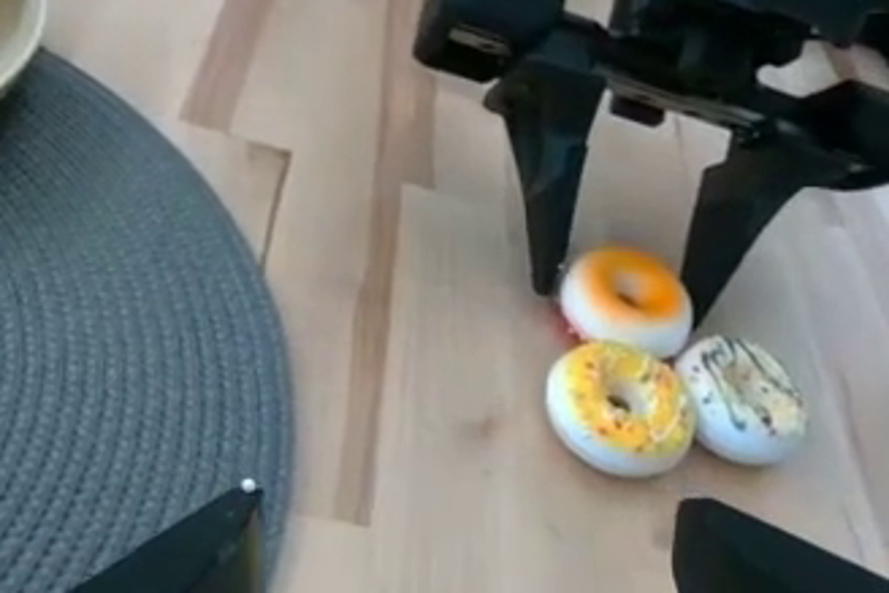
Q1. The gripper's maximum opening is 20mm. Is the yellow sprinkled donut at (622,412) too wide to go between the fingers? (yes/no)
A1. yes

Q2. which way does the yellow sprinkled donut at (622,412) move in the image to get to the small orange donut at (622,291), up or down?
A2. up

